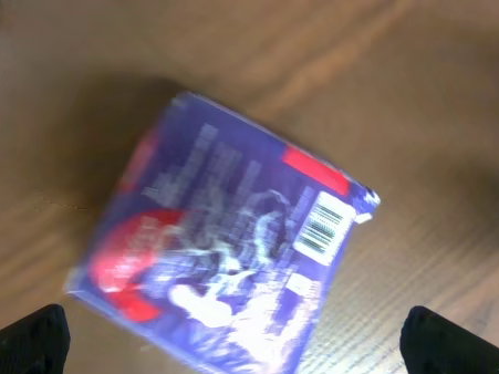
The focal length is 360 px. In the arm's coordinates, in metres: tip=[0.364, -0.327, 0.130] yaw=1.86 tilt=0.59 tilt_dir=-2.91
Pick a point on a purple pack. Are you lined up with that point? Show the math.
Purple pack: pixel (208, 269)
Going straight down, the gripper lands at: (222, 292)
Error right in the picture ≈ -0.007 m
Error up in the picture ≈ 0.011 m
Picture right, in the arm's axes = (cos(yaw), sin(yaw)) = (cos(1.86), sin(1.86)) = (-0.285, 0.958)
Picture up, in the arm's axes = (-sin(yaw), cos(yaw)) = (-0.958, -0.285)
Move = error right × picture right + error up × picture up = -0.007 × (-0.285, 0.958) + 0.011 × (-0.958, -0.285) = (-0.009, -0.010) m
Goal = tip + move = (0.364, -0.327) + (-0.009, -0.010) = (0.355, -0.337) m
Length of the move = √((-0.009)² + (-0.010)²) = 0.013 m
Lined up (within 0.02 m)? 0.013 < 0.02, so yes
